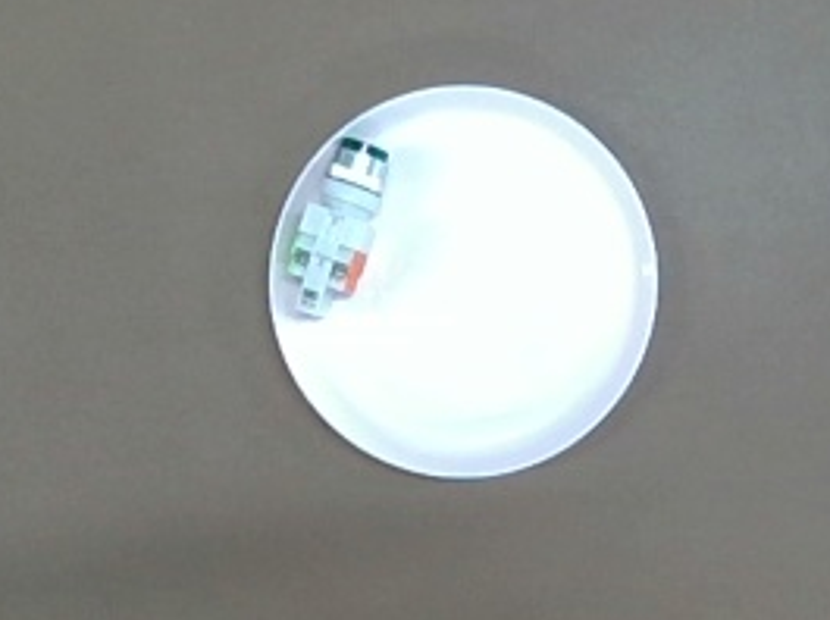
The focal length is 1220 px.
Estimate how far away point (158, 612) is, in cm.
61.9
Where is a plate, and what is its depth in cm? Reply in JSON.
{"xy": [490, 336], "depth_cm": 59.4}
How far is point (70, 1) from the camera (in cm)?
58.1
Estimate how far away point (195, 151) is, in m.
0.59
